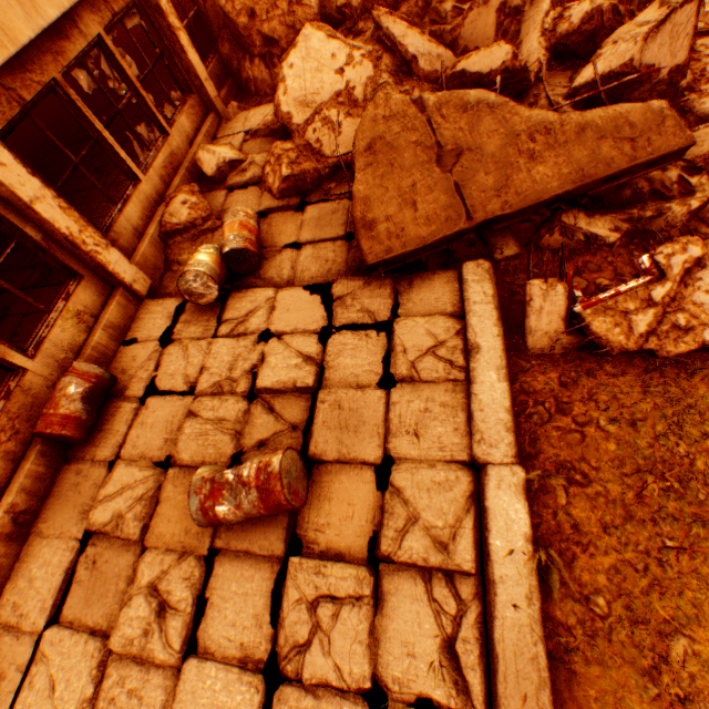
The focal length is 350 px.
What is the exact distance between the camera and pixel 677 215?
430 cm

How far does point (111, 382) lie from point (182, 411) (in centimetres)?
111

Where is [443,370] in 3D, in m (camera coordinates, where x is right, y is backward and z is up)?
(0.94, -3.72, -0.17)

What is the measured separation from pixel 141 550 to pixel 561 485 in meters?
4.20

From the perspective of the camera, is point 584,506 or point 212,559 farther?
point 212,559

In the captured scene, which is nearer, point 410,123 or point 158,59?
point 410,123

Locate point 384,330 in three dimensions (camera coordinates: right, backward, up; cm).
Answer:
(36, -424, 28)

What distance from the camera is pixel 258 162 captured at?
680 cm

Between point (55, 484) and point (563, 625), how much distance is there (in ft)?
18.2

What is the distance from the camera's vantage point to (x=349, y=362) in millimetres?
4164

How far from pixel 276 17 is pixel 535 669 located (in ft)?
34.7

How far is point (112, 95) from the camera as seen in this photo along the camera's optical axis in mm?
10469

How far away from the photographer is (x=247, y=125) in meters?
7.55

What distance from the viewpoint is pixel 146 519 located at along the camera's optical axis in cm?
382

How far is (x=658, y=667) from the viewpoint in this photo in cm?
224

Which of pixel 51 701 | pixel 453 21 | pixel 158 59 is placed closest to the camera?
pixel 51 701

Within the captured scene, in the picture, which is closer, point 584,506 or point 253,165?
point 584,506

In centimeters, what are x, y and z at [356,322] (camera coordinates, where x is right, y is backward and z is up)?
(2, -445, 40)

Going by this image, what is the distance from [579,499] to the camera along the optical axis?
10.0 ft

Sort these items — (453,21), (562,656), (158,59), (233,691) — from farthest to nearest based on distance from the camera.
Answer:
(158,59), (453,21), (233,691), (562,656)

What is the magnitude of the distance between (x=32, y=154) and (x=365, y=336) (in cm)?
1175

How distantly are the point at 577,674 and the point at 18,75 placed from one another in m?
8.33

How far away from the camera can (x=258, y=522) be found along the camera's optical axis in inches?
136
